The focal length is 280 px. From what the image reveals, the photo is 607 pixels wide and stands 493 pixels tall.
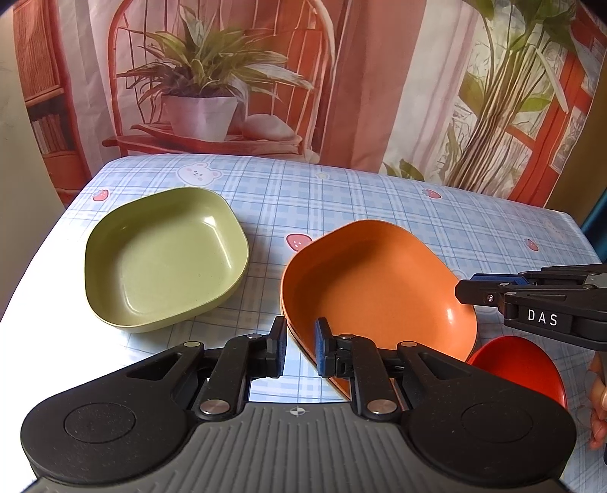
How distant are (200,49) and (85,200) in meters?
0.276

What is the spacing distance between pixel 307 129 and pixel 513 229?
1.200 feet

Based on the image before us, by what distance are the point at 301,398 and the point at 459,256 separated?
0.769 ft

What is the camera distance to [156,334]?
19.3 cm

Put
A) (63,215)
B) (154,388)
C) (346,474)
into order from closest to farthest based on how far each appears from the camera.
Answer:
(346,474) < (154,388) < (63,215)

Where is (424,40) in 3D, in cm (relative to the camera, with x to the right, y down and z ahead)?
(18.8, -31.2, 29.6)

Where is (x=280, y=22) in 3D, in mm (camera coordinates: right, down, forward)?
(-22, -322, 297)

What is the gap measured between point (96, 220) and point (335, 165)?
0.387 m

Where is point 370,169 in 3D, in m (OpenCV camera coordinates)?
(0.132, -0.150, 0.482)

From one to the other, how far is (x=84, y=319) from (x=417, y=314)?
0.279 m

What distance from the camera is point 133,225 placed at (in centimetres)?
24.5

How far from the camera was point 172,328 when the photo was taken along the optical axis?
19.9 centimetres

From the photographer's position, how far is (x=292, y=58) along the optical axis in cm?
34.2

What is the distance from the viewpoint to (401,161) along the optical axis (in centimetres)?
46.1

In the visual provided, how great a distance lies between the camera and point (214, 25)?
300 mm

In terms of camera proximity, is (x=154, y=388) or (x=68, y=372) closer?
(x=154, y=388)

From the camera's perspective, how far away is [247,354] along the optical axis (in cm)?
8.7

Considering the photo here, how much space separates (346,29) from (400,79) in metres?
0.112

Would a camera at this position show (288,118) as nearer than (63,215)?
No

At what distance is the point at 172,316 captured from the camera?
17.4 centimetres

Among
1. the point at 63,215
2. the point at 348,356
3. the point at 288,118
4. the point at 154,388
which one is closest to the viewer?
the point at 154,388

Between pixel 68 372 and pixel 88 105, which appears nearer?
pixel 68 372

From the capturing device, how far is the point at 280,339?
0.343 feet
